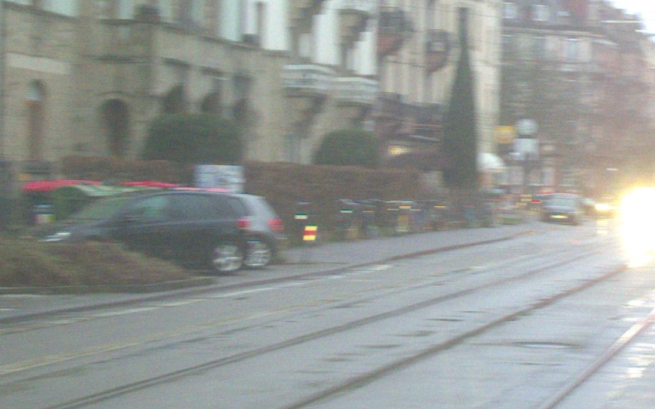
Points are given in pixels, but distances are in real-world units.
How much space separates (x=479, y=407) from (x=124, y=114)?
3801 cm

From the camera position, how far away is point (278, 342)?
19546 millimetres

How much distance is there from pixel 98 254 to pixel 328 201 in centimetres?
2114

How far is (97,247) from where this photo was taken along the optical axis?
29060 millimetres

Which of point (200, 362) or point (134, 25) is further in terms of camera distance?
point (134, 25)

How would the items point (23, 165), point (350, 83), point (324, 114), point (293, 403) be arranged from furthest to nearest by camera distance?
point (350, 83), point (324, 114), point (23, 165), point (293, 403)

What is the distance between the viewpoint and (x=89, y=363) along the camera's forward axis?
56.2 ft

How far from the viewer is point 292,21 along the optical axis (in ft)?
226

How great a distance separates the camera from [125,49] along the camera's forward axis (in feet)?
165

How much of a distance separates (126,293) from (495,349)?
9.39 meters

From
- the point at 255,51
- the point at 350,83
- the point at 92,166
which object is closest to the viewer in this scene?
the point at 92,166

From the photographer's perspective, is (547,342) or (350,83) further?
(350,83)

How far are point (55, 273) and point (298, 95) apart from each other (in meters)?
41.4

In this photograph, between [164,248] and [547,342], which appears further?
[164,248]

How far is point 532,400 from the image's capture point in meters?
14.7

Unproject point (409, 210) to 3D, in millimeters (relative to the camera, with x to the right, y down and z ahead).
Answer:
(2381, 168, 58995)

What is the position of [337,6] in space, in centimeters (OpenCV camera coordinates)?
(34, -692, 7175)

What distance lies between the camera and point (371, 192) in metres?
54.3

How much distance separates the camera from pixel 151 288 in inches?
1129

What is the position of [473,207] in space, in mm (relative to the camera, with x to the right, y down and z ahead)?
(5068, 107, 70748)

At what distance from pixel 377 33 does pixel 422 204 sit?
67.2 ft

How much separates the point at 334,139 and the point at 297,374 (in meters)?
45.7

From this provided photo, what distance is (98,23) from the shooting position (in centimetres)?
5034
